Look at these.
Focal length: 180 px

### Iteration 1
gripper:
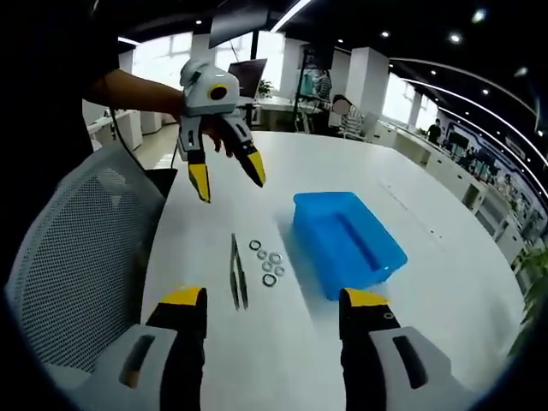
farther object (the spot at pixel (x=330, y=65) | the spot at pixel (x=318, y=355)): the spot at pixel (x=330, y=65)
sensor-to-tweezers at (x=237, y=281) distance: 0.7 feet
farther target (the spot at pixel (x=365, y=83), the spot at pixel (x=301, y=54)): the spot at pixel (x=365, y=83)

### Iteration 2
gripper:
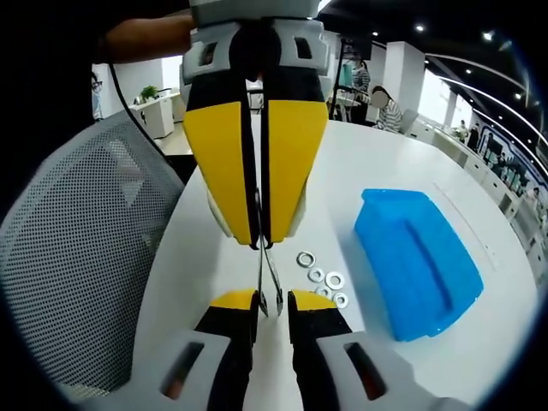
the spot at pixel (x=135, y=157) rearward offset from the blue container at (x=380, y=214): 0.1 feet
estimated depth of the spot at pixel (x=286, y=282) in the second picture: 0.5 feet
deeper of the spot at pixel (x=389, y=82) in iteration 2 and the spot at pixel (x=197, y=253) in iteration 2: the spot at pixel (x=389, y=82) in iteration 2
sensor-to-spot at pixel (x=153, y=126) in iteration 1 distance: 9.6 feet
